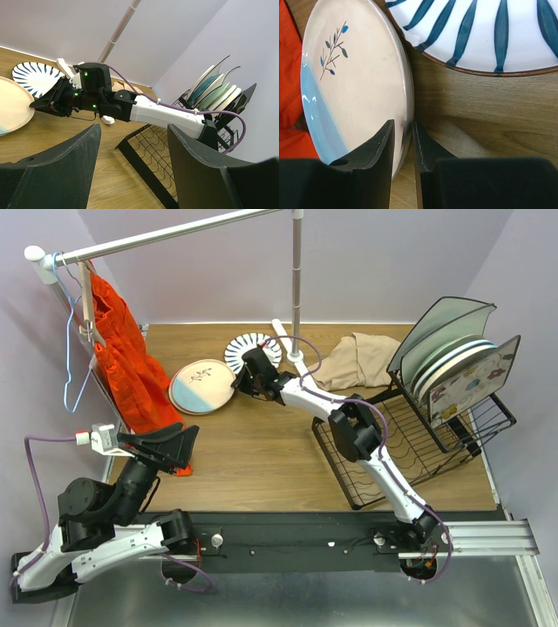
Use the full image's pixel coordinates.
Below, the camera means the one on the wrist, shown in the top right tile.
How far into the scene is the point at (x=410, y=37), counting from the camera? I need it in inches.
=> 6 inches
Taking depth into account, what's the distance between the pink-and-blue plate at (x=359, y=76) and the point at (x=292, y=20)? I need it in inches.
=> 8 inches
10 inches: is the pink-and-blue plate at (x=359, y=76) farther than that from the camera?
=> no
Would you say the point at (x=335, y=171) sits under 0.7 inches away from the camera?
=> no
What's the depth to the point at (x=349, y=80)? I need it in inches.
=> 9 inches
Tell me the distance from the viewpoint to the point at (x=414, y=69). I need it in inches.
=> 7 inches
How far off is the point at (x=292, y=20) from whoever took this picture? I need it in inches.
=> 12 inches
